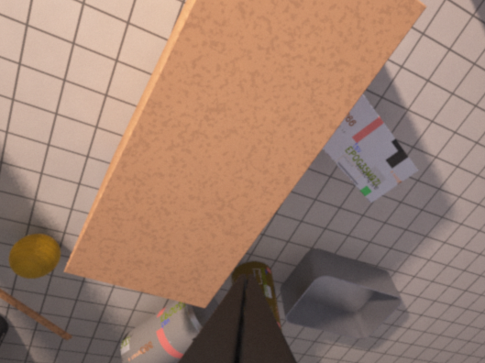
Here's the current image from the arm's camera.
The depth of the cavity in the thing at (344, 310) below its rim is 4 cm.
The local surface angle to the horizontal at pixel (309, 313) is 90 deg.
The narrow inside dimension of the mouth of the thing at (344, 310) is 9 cm.
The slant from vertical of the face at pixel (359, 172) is 90 deg.
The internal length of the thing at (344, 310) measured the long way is 14 cm.
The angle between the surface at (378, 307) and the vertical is 0 deg.
